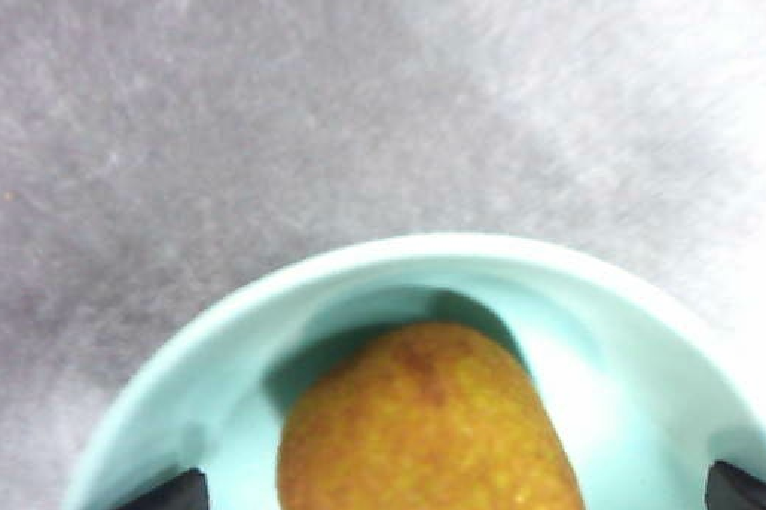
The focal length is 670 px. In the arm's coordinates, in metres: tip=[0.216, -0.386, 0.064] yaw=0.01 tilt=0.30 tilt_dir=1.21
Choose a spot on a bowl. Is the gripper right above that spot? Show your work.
Bowl: pixel (643, 403)
Where the gripper would land: (466, 484)
Gap right in the picture ≈ 0.044 m
Gap up in the picture ≈ 0.008 m
Picture right, in the arm's axes = (cos(yaw), sin(yaw)) = (cos(0.01), sin(0.01)) = (1.000, 0.010)
Picture up, in the arm's axes = (-sin(yaw), cos(yaw)) = (-0.010, 1.000)
Move = gap right × picture right + gap up × picture up = 0.044 × (1.000, 0.010) + 0.008 × (-0.010, 1.000) = (0.044, 0.008) m
Target = tip + move = (0.216, -0.386) + (0.044, 0.008) = (0.260, -0.378) m
Distance to move = √(0.044² + 0.008²) = 0.045 m
Lined up (within 0.02 m)? 0.045 ≥ 0.02, so no
